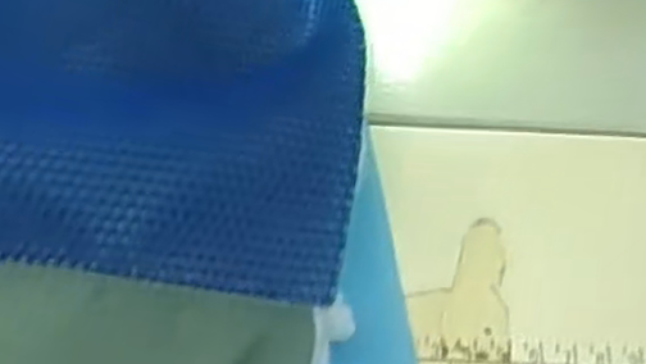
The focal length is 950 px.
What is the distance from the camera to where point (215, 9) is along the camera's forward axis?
312 mm

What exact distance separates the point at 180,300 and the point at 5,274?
48mm

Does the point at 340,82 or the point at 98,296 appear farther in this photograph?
the point at 340,82

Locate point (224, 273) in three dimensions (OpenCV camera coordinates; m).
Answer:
(-0.028, 0.026, 0.273)

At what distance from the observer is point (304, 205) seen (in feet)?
0.94

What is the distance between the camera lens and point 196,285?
0.885 feet

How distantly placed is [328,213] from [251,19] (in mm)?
72

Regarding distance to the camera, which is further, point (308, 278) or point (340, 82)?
point (340, 82)

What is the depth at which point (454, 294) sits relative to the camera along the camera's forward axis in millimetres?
309

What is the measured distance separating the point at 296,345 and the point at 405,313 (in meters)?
0.04

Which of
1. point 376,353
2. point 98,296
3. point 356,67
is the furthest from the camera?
point 356,67

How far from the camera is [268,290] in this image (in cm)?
27.5

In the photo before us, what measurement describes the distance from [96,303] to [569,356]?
0.15 m

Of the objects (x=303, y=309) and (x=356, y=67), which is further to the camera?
(x=356, y=67)

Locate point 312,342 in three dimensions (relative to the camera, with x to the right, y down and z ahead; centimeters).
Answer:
(-0.3, 4.6, 27.3)

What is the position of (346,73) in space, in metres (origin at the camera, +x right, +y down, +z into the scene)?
(0.008, -0.035, 0.311)

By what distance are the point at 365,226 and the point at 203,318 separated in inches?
2.57

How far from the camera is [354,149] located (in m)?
0.30

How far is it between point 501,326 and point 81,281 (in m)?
0.13

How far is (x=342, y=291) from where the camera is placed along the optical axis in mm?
284

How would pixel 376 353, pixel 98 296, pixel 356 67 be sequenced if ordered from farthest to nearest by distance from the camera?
pixel 356 67, pixel 376 353, pixel 98 296

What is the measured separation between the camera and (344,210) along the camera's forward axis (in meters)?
0.29

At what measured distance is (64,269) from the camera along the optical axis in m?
0.26
